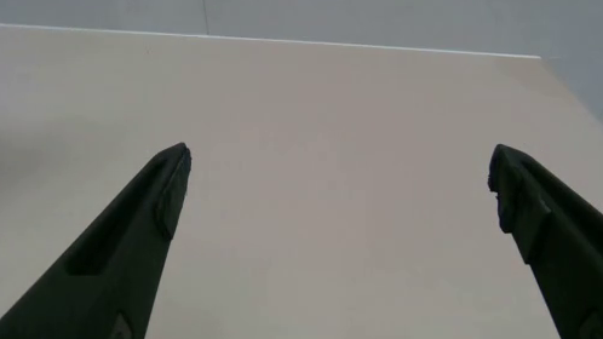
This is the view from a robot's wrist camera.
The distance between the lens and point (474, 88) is 56 cm.
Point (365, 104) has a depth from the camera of 52 cm.
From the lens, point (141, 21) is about 74 cm away.
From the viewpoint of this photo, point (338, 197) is 41 cm away.
